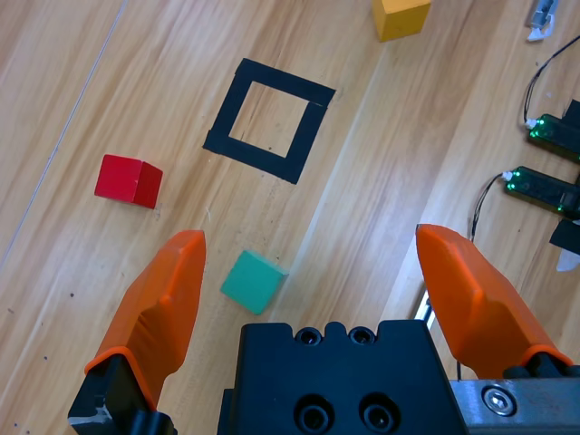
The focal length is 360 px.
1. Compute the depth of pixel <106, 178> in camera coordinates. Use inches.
12.8 in
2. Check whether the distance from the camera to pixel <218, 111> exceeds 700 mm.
No
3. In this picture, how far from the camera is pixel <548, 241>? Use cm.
30.8 cm
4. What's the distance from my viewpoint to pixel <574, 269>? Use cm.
30.3 cm
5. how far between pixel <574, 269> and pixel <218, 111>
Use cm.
35.6 cm
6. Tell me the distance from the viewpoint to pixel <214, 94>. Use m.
0.365 m
